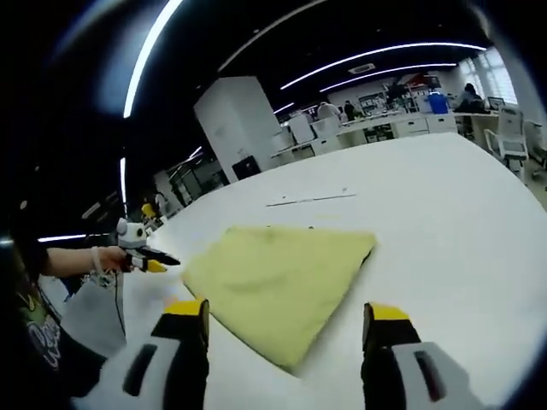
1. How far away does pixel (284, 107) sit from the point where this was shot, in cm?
It's roughly 517.7 centimetres from the lens.
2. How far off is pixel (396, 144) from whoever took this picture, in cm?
Its depth is about 63.2 centimetres.
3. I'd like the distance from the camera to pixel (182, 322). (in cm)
I'd estimate 7.1 centimetres.
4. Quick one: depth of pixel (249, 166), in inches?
I'd say 107.1 inches.
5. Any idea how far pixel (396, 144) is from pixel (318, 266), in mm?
718 millimetres or so.
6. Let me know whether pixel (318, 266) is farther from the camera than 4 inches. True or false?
True.
